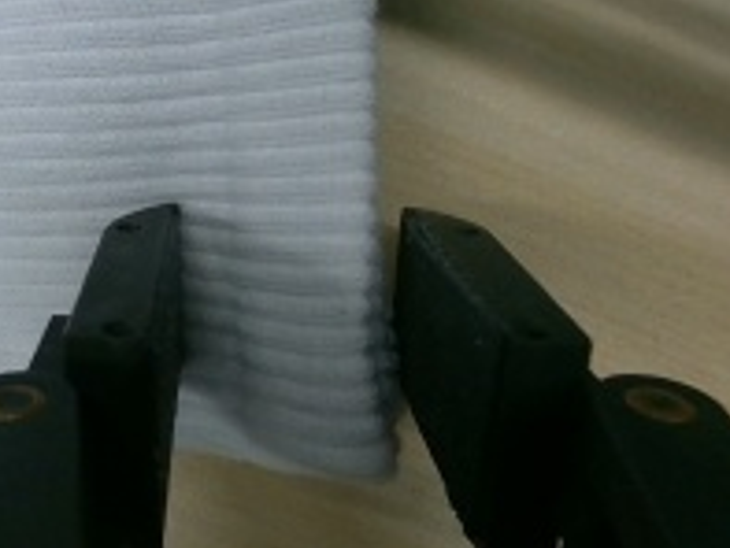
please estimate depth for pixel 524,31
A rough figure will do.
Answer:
114 mm
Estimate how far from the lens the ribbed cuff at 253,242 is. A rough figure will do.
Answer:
94 mm
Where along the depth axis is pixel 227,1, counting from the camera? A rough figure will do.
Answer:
98 mm
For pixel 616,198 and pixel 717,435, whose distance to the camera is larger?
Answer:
Pixel 616,198
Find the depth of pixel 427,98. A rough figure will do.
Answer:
114 mm
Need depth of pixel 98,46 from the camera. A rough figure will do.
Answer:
106 mm
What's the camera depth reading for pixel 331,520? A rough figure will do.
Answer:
121 mm
